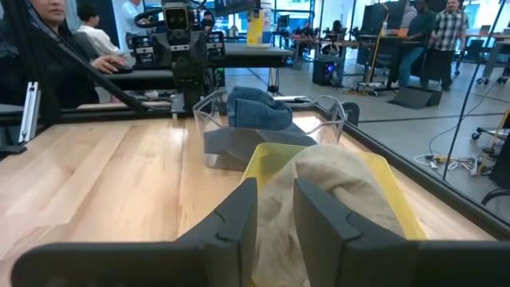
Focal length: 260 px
**Is the tan hat at (x=335, y=179) right of the gripper or left of it?**
It's right for the tan hat at (x=335, y=179).

**How far does the hand need to go straight ahead to be even with the tan hat at (x=335, y=179)?**
Approx. 13.2 centimetres.

